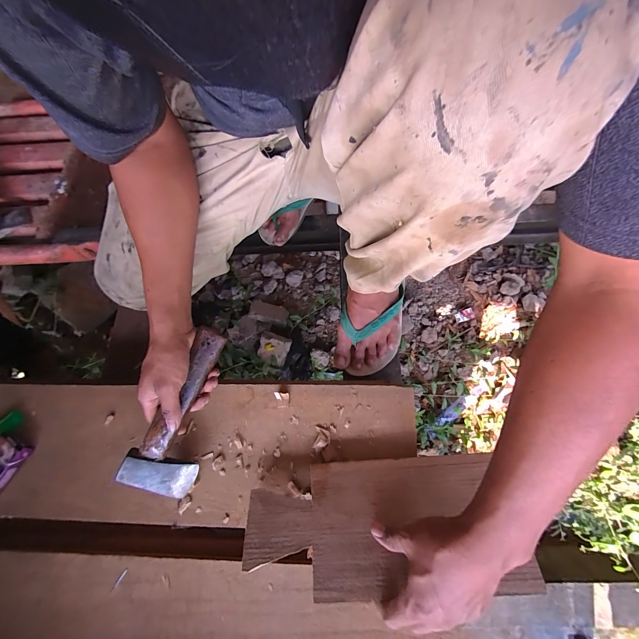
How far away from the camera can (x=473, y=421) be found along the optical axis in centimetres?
141.1

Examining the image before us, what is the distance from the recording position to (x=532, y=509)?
0.750 ft

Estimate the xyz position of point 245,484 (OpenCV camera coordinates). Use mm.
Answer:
(-106, 237, 411)

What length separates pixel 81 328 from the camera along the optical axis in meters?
1.51

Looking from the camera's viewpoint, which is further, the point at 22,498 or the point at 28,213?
the point at 28,213

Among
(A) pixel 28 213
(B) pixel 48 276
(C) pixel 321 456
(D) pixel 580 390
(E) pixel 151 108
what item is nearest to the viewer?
(D) pixel 580 390

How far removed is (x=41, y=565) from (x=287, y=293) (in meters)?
1.34

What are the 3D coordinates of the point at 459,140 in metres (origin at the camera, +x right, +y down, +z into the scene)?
(0.059, -0.075, 0.121)

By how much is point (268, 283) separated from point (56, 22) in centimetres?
136.3

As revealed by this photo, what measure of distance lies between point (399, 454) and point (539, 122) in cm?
40.1

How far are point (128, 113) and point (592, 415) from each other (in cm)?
47.7

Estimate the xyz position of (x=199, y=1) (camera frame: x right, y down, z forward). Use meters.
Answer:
(-0.065, -0.173, 0.156)

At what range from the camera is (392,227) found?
0.729 feet

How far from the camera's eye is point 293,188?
41.6 centimetres

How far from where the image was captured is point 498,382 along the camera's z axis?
1399mm

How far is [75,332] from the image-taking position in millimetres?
1598

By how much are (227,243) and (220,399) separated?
0.25m

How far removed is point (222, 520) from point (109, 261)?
0.42 meters

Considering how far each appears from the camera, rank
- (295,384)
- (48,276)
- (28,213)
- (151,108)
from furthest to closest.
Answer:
(48,276), (28,213), (295,384), (151,108)

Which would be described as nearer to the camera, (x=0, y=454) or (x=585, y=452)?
(x=585, y=452)

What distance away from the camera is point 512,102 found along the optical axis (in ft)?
0.35

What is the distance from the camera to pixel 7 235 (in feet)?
1.98

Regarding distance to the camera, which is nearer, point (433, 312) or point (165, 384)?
point (165, 384)
